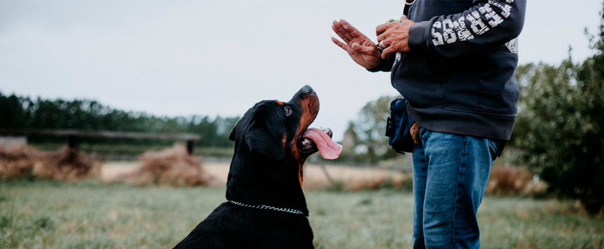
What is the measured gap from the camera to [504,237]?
387 cm

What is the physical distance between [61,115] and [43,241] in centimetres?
1301

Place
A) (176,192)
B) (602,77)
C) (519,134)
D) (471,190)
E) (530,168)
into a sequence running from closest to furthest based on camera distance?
(471,190)
(602,77)
(530,168)
(176,192)
(519,134)

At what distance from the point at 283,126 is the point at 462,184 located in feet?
3.85

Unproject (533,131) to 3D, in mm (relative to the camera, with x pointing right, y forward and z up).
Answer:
(4241, 6484, -131)

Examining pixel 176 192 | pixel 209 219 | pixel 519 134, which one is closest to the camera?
pixel 209 219

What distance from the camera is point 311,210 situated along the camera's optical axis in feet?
20.0

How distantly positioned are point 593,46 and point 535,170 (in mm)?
3072

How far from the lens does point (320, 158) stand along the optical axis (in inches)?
444

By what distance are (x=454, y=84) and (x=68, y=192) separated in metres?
7.67

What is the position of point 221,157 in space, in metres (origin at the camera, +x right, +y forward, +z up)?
(-3.29, 14.57, -1.34)

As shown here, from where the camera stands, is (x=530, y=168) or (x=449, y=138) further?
(x=530, y=168)

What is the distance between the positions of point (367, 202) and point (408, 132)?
213 inches

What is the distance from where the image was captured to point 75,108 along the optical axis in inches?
555

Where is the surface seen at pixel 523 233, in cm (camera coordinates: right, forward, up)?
(251, 402, -123)

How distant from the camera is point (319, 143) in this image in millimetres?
2281

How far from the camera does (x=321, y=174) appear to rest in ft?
34.8

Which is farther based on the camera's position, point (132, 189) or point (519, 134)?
point (519, 134)

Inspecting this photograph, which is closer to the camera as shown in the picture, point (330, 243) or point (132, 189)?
point (330, 243)

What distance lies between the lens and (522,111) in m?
14.7

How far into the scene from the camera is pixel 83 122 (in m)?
14.4

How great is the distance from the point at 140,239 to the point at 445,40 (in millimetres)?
2988

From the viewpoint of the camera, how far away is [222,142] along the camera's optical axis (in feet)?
48.6
